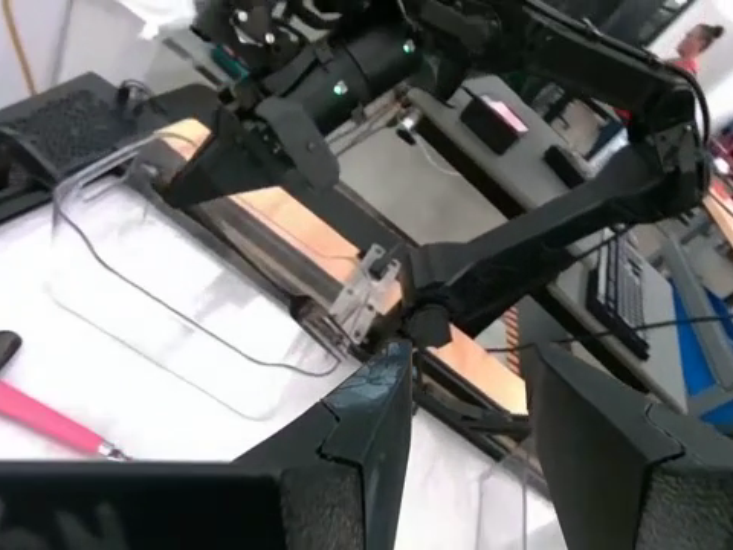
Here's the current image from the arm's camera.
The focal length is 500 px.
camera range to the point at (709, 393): 200.4 cm
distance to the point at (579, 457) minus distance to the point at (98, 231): -43.9 cm
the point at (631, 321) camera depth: 91.4 cm
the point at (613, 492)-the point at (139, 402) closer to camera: the point at (613, 492)
